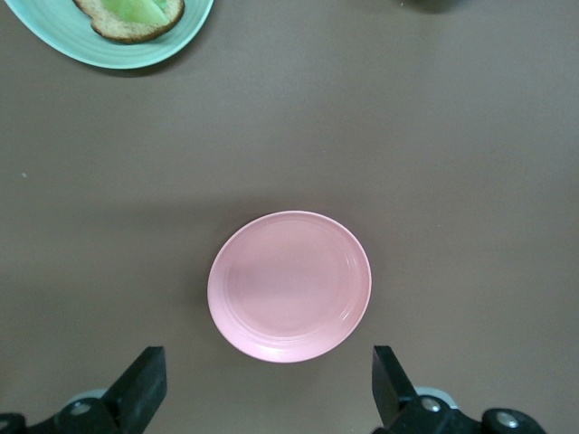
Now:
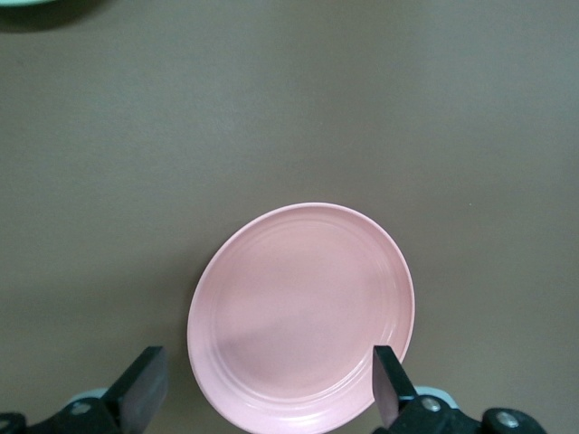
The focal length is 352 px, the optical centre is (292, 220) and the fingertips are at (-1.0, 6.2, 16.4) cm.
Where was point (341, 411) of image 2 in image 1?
[303, 352]
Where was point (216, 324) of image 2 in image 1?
[228, 278]
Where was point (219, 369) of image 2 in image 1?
[226, 306]
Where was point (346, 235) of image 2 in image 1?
[329, 236]
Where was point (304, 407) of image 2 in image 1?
[279, 343]
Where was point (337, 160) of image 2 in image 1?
[333, 179]
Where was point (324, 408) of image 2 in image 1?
[292, 347]
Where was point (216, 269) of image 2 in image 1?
[235, 242]
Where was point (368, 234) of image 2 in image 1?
[344, 239]
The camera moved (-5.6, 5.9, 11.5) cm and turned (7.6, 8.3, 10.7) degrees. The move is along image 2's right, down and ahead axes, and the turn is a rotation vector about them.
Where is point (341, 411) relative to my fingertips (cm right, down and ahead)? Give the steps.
Same point in image 1: (303, 352)
Lens distortion: small
Without the rotation = (303, 352) rotated by (-7.6, -8.3, -10.7) degrees = (282, 408)
Shift in x = 282 - 341 = -59 px
Pixels from centre = 282 - 292 = -10 px
Depth = (focal length * move right - pixels from centre * move ahead) / shift = (352 * (-5.6) - (-10) * 11.5) / (-59) = (-1971.2 - (-115)) / (-59) = -1856.2 / (-59) = 31.5 cm
Right of the camera ≈ 4.5 cm
Down from the camera ≈ 17.3 cm
From the fingertips = (right, down, depth) - fingertips = (4.5, 17.3, 31.5) - (-1.0, 6.2, 16.4) = (5.5, 11.1, 15.1) cm
Between the fingers? no
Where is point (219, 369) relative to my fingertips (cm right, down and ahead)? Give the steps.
Same point in image 1: (226, 306)
Lens distortion: small
Without the rotation = (226, 306) rotated by (-7.6, -8.3, -10.7) degrees = (191, 378)
Shift in x = 191 - 219 = -28 px
Pixels from centre = 191 - 292 = -101 px
Depth = (focal length * move right - pixels from centre * move ahead) / shift = (352 * (-5.6) - (-101) * 11.5) / (-28) = (-1971.2 - (-1161.5)) / (-28) = -809.7 / (-28) = 28.9 cm
Right of the camera = (x - centre x) * depth / focal length = (219 - 292) * 28.9 / 352 = -6.0 cm
Down from the camera = (y - centre y) * depth / focal length = (369 - 220) * 28.9 / 352 = 12.2 cm
From the fingertips = (right, down, depth) - fingertips = (-6.0, 12.2, 28.9) - (-1.0, 6.2, 16.4) = (-5.0, 6.0, 12.5) cm
Between the fingers? no
